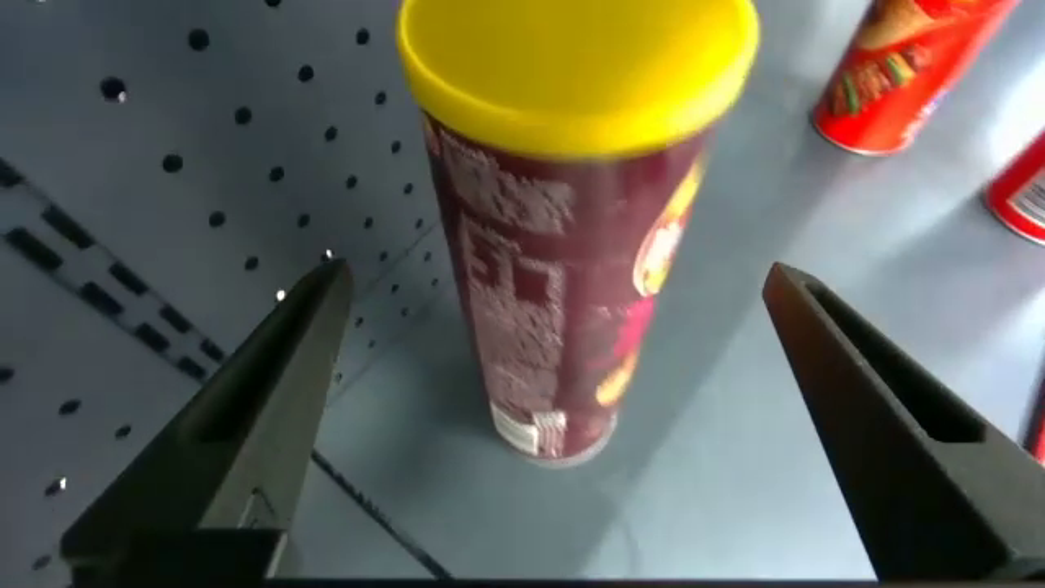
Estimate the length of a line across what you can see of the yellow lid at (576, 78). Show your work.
Real size ≈ 5.8 cm
Edge pixels: (409, 78), (743, 78)
Size in the image = 743 − 409 = 334 px
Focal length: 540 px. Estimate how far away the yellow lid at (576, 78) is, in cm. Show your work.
Distance from the camera = focal length × real size ÷ size in the image = 540 × 5.8 ÷ 334 = 9.4 cm
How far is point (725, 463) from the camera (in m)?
0.26
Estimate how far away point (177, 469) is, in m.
0.07
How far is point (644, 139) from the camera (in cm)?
8.8
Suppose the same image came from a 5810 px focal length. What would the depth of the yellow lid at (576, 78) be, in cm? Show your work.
Distance from the camera = focal length × real size ÷ size in the image = 5810 × 5.8 ÷ 334 = 100.9 cm
